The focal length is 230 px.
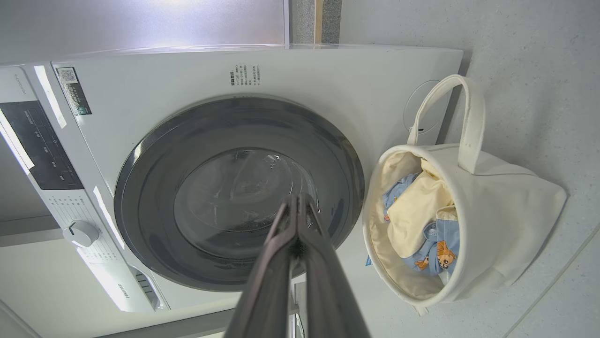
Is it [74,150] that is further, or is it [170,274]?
[170,274]

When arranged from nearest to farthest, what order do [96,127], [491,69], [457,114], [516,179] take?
[516,179]
[96,127]
[491,69]
[457,114]

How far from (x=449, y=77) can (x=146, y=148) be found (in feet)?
1.512

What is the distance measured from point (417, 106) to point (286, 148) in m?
0.280

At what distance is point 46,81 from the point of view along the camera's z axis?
31.8 cm

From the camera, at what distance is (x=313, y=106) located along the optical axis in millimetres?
416

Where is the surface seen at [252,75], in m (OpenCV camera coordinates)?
(-0.072, -0.148, 0.370)

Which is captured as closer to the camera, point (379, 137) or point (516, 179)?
point (516, 179)

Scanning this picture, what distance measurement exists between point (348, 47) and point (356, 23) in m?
0.526

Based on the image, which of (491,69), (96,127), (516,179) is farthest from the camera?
(491,69)

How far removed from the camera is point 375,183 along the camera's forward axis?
0.496 meters

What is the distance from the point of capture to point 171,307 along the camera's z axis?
59.1cm

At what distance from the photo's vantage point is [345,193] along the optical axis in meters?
0.478

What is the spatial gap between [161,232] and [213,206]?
0.355 ft

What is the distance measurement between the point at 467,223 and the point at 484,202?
3.9 centimetres

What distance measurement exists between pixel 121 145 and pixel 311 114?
320 mm

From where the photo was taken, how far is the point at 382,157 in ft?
1.482

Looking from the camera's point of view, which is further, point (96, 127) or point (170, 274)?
point (170, 274)

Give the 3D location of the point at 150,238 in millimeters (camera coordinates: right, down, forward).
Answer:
(-282, 137, 438)

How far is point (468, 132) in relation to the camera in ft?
0.975

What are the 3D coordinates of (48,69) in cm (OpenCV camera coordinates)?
(-35.5, -14.1, 31.1)

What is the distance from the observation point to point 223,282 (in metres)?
0.539

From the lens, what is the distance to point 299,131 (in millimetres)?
391
